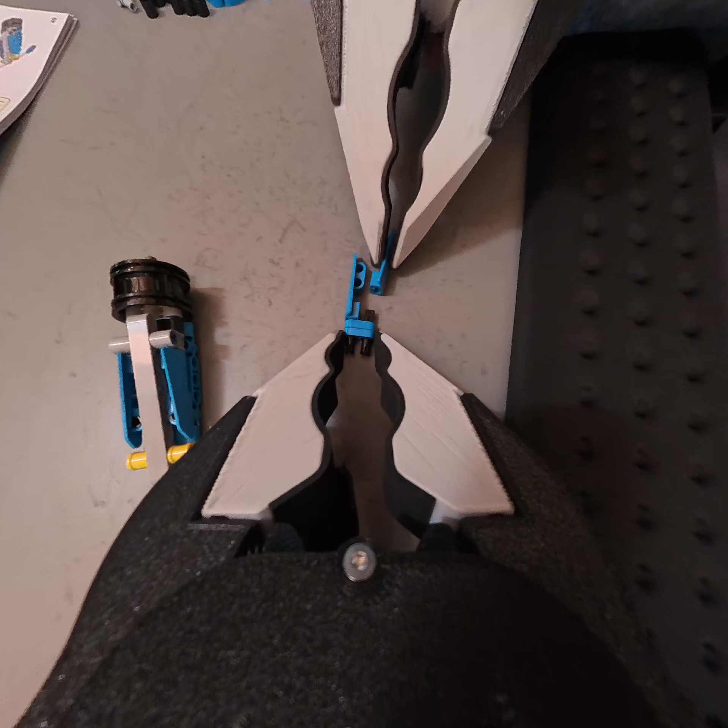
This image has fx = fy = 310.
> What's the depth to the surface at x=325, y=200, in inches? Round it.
Estimated at 7 in.
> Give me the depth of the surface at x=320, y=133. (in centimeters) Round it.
That's 19 cm.
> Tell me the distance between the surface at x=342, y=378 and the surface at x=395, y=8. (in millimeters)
Best guess: 137 mm.
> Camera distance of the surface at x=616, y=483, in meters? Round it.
The camera is 0.12 m from the surface at x=616, y=483.
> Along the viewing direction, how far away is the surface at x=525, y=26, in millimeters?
100 mm.
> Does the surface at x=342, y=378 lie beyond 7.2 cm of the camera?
yes
